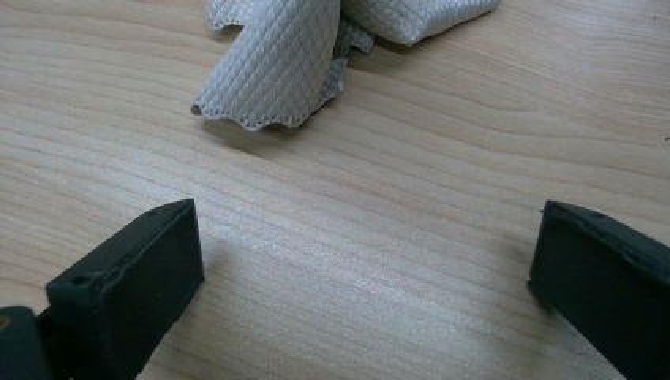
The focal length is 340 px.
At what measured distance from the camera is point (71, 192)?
0.108m

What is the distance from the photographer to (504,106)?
4.79 inches

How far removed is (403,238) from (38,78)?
148 mm

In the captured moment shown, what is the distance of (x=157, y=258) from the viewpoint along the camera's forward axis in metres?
0.064

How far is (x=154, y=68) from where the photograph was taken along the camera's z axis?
0.131 metres

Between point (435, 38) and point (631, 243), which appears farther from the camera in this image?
point (435, 38)

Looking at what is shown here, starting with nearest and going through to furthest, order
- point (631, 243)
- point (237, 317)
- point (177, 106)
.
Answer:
point (631, 243) → point (237, 317) → point (177, 106)

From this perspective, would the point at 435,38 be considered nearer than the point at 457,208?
No

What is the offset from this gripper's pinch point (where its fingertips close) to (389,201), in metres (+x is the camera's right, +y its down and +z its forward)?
(0.008, -0.003, -0.007)

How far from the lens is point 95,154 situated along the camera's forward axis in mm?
114

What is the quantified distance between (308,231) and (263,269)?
0.055 feet

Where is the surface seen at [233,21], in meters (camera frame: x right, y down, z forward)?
(-0.041, -0.067, 0.137)

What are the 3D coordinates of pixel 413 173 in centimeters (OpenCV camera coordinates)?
(2.5, -0.5, 11.0)

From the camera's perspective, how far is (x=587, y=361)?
3.37 inches

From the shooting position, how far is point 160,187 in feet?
0.356

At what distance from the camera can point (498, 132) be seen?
117mm

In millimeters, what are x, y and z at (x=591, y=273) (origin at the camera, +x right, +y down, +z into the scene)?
(50, 16, 66)

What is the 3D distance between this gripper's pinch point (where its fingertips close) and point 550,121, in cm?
7.3

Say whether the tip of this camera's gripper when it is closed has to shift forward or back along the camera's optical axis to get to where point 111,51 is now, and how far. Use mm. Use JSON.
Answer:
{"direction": "forward", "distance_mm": 24}

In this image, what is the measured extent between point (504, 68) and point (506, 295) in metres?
0.085

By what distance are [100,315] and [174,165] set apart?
69mm

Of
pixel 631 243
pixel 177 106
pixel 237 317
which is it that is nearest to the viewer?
pixel 631 243

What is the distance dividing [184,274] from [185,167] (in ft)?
0.160

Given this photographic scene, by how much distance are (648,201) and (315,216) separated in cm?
10.2

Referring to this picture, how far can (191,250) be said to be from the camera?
0.253ft

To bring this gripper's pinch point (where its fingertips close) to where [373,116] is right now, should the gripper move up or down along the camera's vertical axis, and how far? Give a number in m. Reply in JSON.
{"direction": "up", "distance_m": 0.032}
